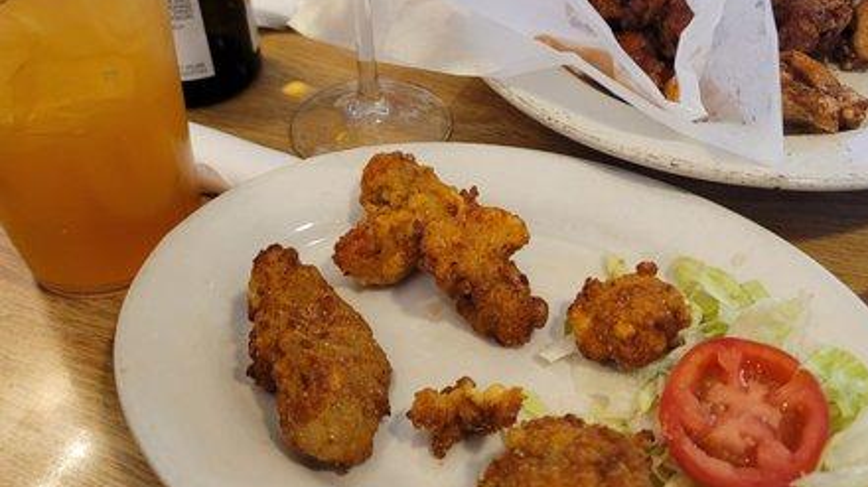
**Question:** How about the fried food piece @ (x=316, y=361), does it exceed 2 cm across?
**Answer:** Yes.

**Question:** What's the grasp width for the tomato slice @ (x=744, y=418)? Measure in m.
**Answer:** About 0.056 m.

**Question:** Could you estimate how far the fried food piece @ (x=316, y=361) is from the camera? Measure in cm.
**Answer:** About 47.7 cm.

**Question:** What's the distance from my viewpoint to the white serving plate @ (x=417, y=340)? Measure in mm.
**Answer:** About 522 mm.

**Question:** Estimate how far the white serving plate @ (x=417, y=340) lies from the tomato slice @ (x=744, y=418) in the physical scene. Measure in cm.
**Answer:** About 12.5 cm.

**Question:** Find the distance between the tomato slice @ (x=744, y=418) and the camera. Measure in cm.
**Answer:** About 46.8 cm.

